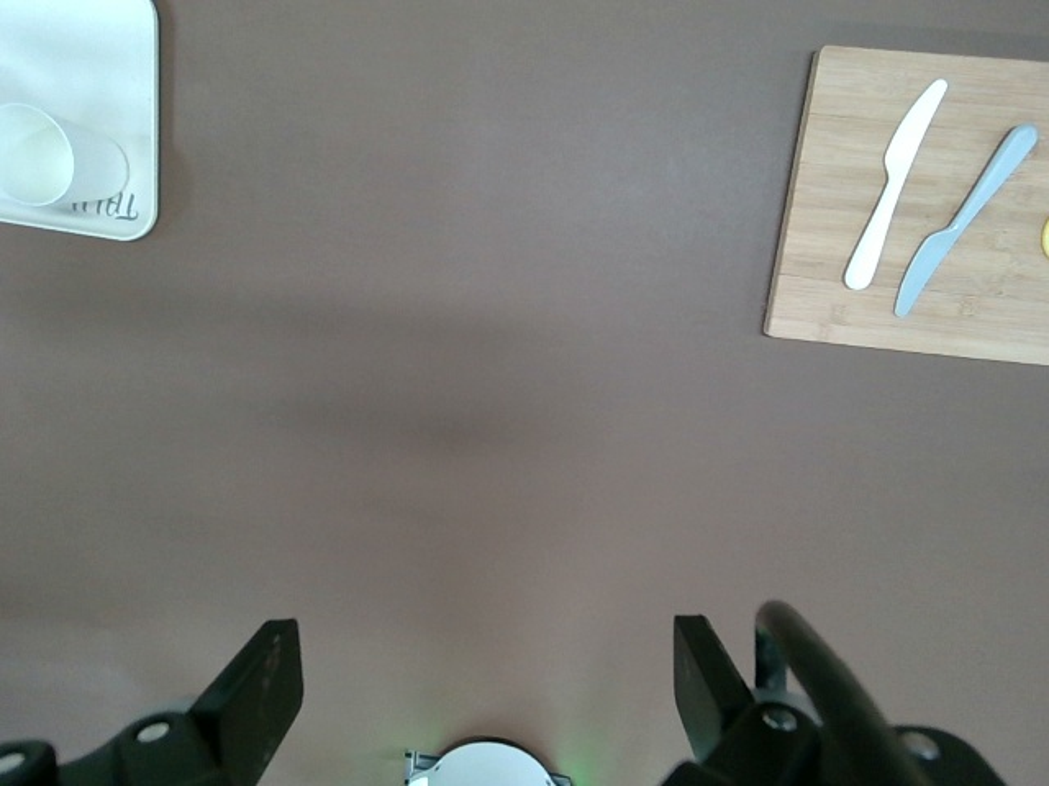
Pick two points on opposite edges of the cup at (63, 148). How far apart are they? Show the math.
Real size ≈ 6.3 cm
Endpoints: (63, 120), (63, 202)
Apparent size = 202 - 120 = 82 px
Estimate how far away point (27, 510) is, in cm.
66.2
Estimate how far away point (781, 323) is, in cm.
56.9
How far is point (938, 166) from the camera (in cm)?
53.1
